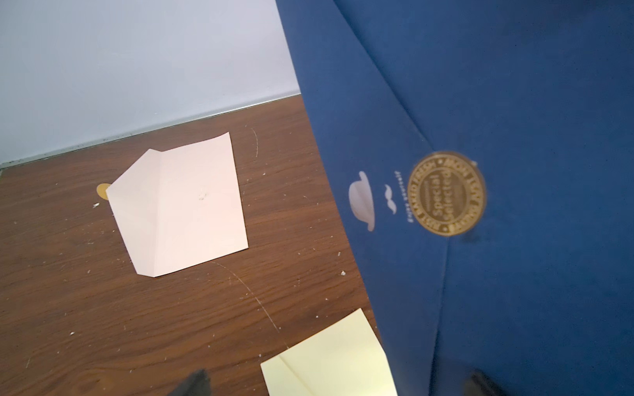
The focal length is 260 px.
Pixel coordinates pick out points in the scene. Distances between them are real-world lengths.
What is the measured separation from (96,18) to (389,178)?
0.511 metres

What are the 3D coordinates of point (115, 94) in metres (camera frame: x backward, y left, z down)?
(-0.472, 0.327, -0.154)

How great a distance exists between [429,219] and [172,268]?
1.054 feet

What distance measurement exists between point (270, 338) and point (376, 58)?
0.825ft

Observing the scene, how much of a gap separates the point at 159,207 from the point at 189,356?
204mm

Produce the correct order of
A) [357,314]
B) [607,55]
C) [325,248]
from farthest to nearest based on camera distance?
[325,248], [357,314], [607,55]

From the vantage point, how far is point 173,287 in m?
0.300

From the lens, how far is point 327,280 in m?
0.284

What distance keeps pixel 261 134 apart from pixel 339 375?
1.177ft

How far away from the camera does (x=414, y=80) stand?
0.234 feet

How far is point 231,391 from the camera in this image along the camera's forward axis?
229mm

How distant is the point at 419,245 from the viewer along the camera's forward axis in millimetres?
83

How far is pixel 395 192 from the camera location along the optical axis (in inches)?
3.31

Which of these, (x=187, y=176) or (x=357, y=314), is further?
(x=187, y=176)

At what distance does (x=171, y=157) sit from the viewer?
1.455 ft

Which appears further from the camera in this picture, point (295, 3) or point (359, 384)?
point (359, 384)

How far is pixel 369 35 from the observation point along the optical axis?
79 millimetres

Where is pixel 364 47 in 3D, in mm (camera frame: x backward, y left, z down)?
(-81, -14, -41)

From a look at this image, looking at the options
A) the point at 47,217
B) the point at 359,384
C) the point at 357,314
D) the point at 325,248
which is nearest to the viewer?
the point at 359,384

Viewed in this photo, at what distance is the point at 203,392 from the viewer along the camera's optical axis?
8.2 cm

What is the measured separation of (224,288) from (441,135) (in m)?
0.283

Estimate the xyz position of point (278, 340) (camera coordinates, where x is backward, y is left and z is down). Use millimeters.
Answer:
(-251, 37, 133)

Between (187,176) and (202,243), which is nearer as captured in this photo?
(202,243)
